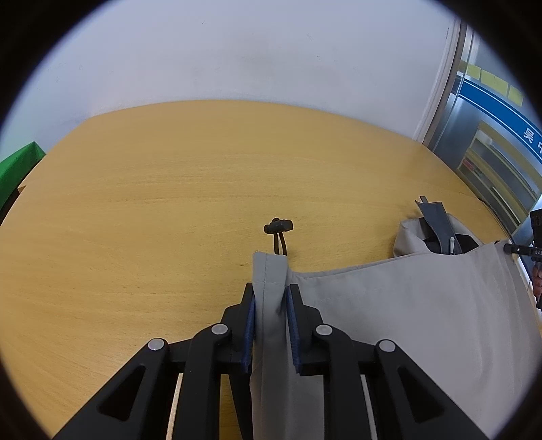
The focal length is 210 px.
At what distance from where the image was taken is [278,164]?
11.53 inches

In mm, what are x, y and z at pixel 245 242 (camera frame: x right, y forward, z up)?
(-25, 191, -7)

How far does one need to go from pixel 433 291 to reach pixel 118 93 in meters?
0.845

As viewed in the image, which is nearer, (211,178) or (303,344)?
(303,344)

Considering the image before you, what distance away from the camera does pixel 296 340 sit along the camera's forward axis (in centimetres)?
7.3

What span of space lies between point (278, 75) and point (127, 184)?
1.700 feet

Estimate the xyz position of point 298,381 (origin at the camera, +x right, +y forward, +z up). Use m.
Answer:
(0.016, 0.107, -0.091)

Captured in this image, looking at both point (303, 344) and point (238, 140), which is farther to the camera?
point (238, 140)

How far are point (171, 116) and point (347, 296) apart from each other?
50.4 cm

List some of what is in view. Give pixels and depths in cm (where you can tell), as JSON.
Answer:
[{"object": "grey garment", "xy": [423, 314], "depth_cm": 14.5}, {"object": "black cord toggle", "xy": [278, 226]}]

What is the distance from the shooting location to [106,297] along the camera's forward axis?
5.05 inches

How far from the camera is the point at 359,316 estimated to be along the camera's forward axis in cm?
14.7

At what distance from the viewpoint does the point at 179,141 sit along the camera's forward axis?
1.012 ft

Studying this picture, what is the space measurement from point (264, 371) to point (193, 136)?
36.6 centimetres

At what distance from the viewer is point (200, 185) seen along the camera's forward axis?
236mm

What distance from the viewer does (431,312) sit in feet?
0.480

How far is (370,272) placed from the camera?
175 mm

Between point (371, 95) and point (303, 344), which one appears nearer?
point (303, 344)
